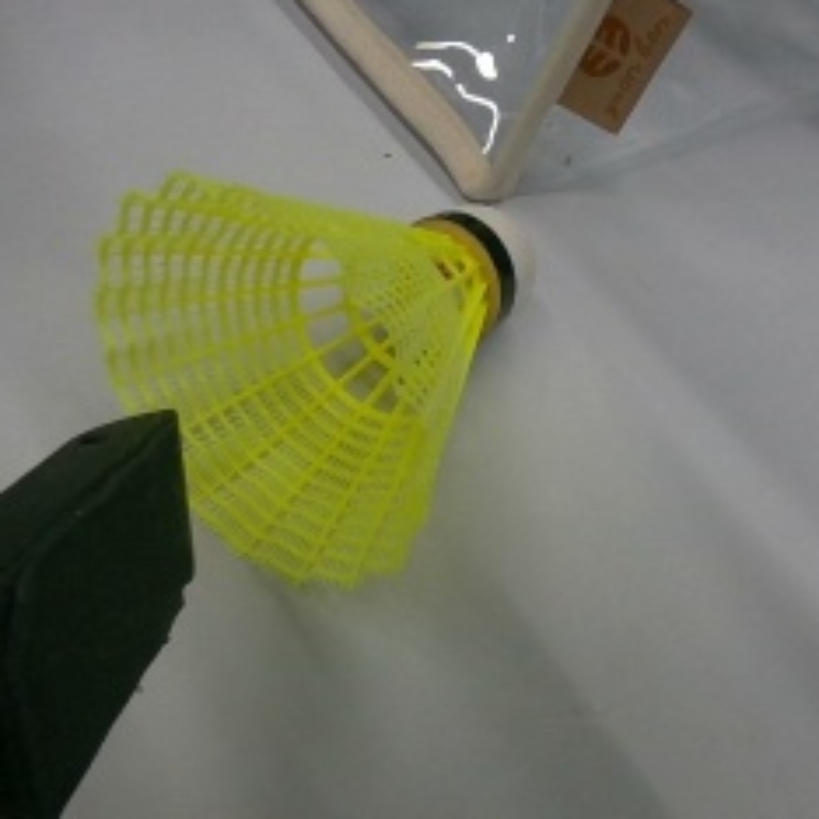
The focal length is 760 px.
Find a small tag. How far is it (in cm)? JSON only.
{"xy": [642, 26], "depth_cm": 16.6}
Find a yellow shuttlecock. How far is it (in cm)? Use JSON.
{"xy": [295, 316], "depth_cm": 15.1}
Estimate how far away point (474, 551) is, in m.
0.139
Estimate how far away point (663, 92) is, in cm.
23.2
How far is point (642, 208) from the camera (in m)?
0.201
